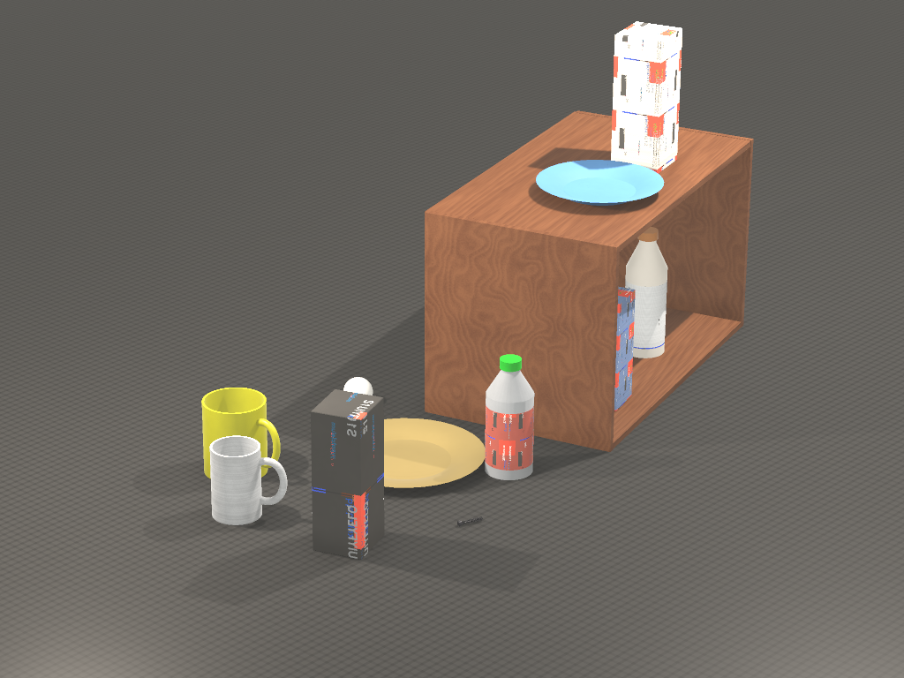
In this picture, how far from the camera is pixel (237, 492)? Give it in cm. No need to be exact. Roughly 345 cm from the viewpoint.
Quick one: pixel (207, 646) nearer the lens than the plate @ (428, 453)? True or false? True.
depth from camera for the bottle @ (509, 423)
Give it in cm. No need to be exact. Roughly 356 cm.
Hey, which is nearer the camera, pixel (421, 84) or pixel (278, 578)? pixel (278, 578)
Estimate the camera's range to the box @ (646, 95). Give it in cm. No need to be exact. Depth: 380 cm.
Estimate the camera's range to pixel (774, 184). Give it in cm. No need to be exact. 471 cm or so.
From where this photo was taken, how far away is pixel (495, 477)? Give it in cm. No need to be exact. Maybe 360 cm.
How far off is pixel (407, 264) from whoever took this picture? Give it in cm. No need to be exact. Roughly 434 cm from the viewpoint.
